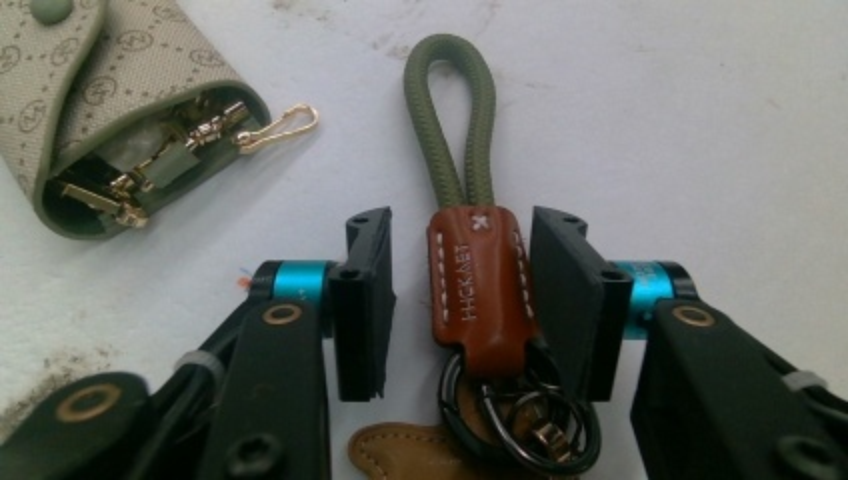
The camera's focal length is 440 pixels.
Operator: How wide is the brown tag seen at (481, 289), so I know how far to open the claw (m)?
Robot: It measures about 0.022 m.
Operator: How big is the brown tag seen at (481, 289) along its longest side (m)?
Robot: Maybe 0.039 m.
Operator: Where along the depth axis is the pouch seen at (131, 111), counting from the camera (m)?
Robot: 0.104 m.
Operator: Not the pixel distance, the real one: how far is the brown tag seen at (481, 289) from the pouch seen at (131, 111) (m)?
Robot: About 0.093 m, straight-line.
